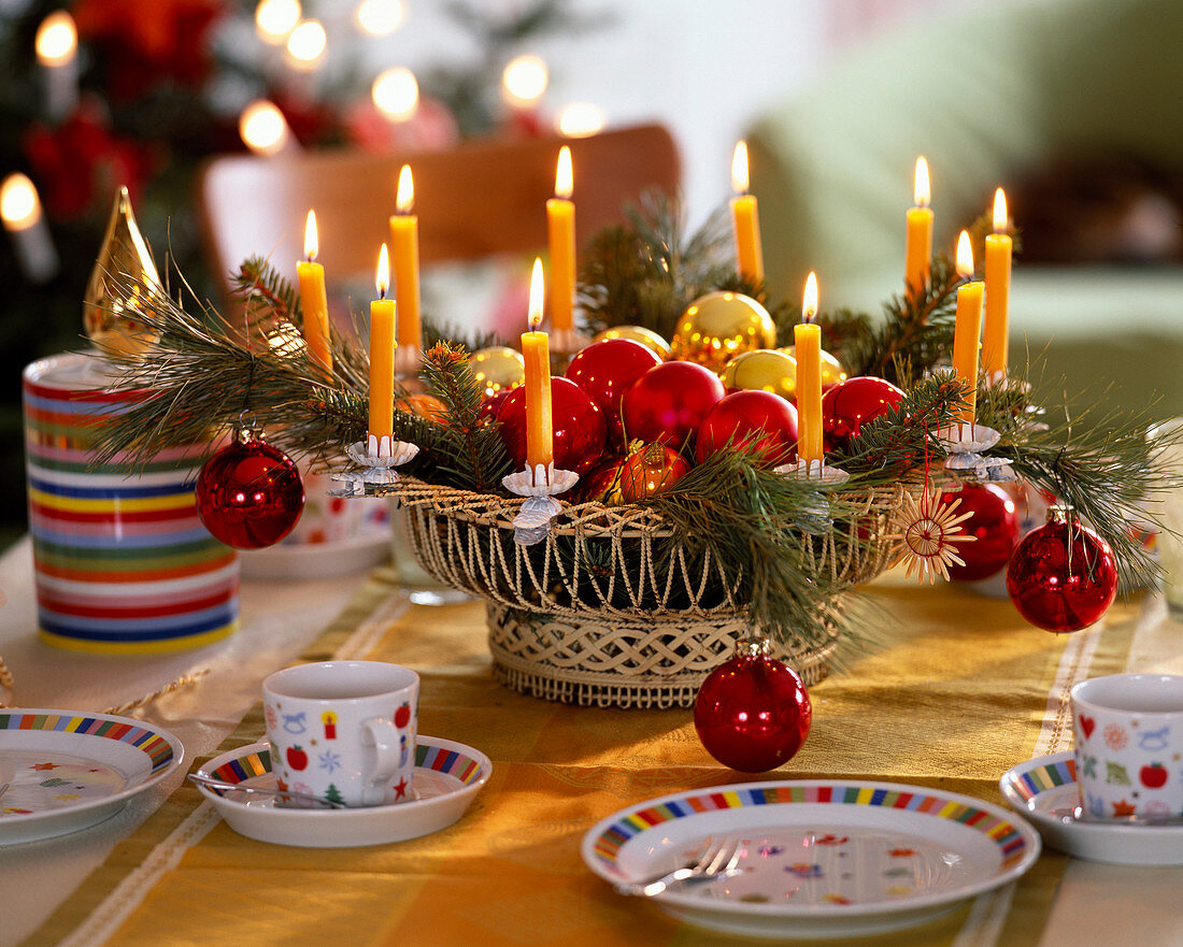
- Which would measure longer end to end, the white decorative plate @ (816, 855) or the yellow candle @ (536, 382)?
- the white decorative plate
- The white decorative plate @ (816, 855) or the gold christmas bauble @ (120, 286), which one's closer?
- the white decorative plate
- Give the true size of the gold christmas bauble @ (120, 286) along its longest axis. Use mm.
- 97mm
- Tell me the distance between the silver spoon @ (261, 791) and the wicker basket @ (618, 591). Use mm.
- 209mm
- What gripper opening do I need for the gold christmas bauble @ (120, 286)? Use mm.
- 45mm
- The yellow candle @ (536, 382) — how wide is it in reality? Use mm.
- 11mm
